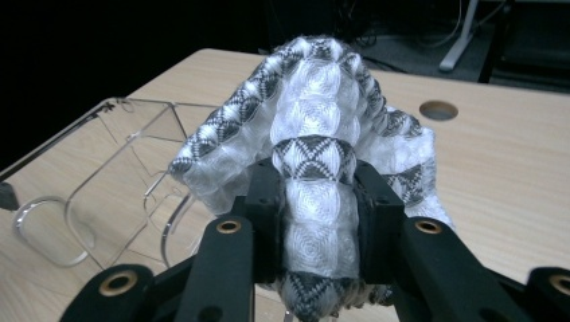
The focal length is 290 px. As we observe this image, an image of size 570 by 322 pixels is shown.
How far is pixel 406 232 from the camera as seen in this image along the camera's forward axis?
0.222 feet

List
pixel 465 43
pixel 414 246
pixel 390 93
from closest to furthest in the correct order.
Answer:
pixel 414 246 < pixel 390 93 < pixel 465 43

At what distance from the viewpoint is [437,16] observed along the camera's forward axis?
1.848m

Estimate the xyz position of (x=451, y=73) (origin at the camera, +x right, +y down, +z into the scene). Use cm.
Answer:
(88.5, -46.7, 154.3)

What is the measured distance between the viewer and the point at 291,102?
90mm

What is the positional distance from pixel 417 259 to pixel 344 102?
48mm

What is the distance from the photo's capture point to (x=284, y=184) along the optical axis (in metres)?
0.085

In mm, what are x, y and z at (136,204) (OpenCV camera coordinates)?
(-188, 56, 369)

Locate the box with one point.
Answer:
[127,149]

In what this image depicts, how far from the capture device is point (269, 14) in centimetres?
161.0

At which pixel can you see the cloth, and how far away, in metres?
(316,101), 0.087 metres

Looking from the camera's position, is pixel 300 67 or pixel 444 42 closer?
pixel 300 67

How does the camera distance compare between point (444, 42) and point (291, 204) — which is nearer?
point (291, 204)

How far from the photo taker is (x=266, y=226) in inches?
2.91

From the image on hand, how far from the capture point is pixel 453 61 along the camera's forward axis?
156.0cm

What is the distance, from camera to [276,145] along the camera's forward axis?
9.2 centimetres

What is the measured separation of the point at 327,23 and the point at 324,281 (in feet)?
5.977

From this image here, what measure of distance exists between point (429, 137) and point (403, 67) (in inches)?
67.46

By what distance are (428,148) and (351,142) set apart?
41mm
